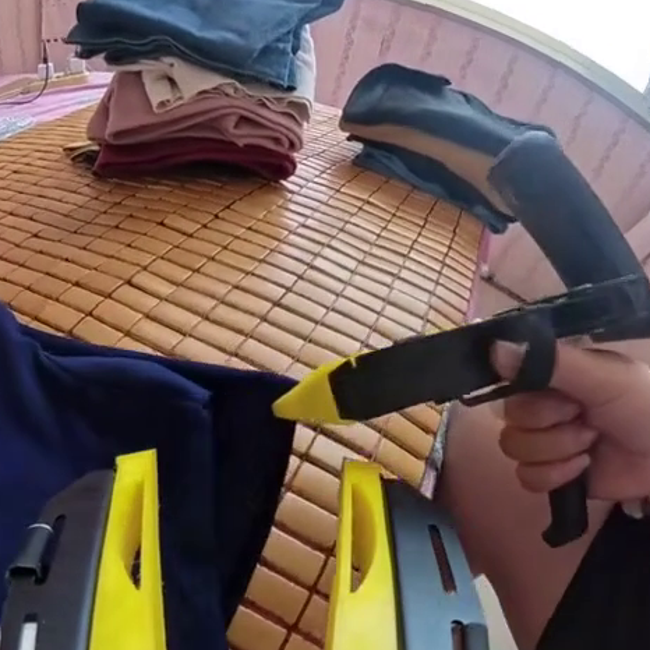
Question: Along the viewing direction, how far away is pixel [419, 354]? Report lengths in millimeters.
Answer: 142 millimeters.

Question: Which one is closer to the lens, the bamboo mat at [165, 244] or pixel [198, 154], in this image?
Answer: The bamboo mat at [165, 244].

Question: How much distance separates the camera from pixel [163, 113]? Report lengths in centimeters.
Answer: 37.9 centimeters.

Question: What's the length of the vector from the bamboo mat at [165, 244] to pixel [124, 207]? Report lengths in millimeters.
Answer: 98 millimeters.

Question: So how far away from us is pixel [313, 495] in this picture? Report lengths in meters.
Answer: 0.203 meters.

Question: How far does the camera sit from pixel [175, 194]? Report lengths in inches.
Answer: 16.6 inches.

